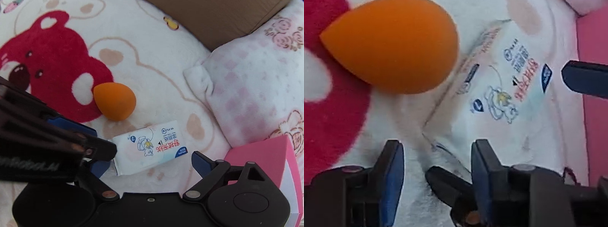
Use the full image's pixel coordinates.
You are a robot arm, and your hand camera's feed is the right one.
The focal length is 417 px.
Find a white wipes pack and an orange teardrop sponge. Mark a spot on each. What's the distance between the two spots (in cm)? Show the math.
White wipes pack: pixel (503, 89), depth ≈ 19.9 cm
Orange teardrop sponge: pixel (395, 45), depth ≈ 15.3 cm
Gap across the image ≈ 5.2 cm
Depth gap = 19.9 − 15.3 = 4.6 cm
Total distance = √(gap across the image² + depth gap²) = √(5.2² + 4.6²) = 6.9 cm
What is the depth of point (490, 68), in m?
0.198
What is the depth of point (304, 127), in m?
0.142
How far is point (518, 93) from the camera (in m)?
0.205
